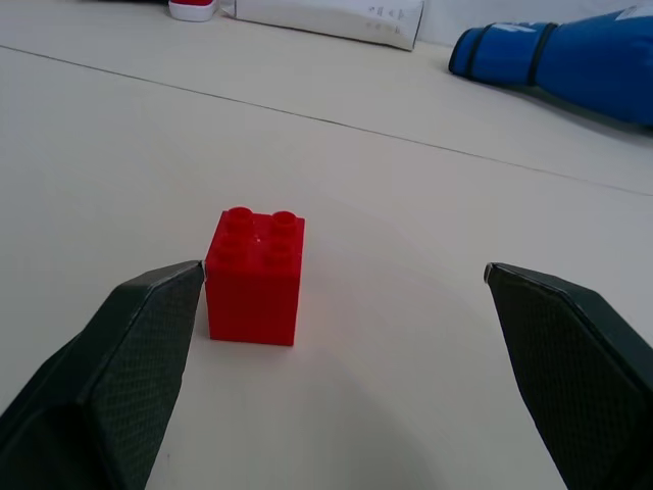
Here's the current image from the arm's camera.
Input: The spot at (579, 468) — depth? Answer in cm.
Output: 6.5 cm
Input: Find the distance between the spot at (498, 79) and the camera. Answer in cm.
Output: 48.4 cm
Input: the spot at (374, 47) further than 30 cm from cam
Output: yes
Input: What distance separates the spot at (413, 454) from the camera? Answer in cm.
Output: 10.8 cm
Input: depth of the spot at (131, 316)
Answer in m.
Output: 0.064 m
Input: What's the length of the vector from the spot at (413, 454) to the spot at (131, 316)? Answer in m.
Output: 0.084 m
